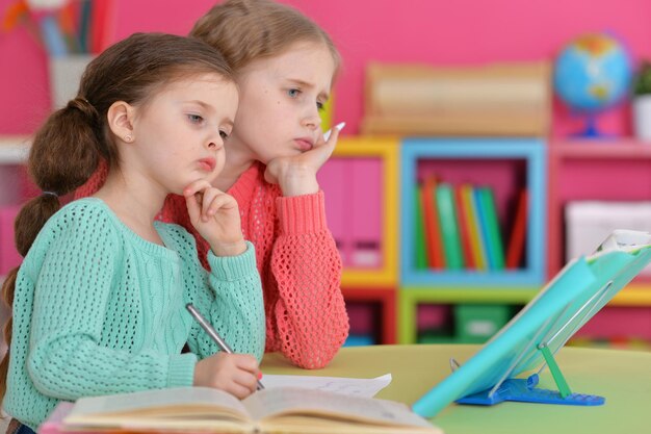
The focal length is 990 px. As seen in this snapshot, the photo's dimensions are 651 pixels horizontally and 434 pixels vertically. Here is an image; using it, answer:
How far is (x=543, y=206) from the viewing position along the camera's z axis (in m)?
3.11

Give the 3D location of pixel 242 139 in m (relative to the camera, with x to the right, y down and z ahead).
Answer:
(-0.12, -0.12, 1.50)

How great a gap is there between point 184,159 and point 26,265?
9.0 inches

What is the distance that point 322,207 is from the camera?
145cm

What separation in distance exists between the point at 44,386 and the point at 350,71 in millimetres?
2489

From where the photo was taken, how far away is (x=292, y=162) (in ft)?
4.83

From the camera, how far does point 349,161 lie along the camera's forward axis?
306cm

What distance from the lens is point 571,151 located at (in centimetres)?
313

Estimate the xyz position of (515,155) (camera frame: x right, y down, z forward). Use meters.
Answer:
(0.59, -0.19, 3.09)

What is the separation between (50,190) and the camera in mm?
1290

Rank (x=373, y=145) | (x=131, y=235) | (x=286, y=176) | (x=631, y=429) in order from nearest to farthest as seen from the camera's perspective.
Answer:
(x=631, y=429), (x=131, y=235), (x=286, y=176), (x=373, y=145)

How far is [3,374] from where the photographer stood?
4.15 ft

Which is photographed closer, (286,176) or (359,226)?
(286,176)

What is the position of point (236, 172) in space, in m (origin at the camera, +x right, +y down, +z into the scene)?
(-0.14, -0.07, 1.54)

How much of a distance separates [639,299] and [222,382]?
7.46ft

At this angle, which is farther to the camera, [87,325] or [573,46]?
[573,46]

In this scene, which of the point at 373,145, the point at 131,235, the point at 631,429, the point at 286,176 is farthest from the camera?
the point at 373,145

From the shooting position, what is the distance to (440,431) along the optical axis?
0.82 meters

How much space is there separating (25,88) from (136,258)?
8.20 feet

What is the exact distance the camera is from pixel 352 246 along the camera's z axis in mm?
3090

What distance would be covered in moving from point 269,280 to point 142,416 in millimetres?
697

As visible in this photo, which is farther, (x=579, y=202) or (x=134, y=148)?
(x=579, y=202)

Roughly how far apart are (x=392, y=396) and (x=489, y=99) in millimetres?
2060
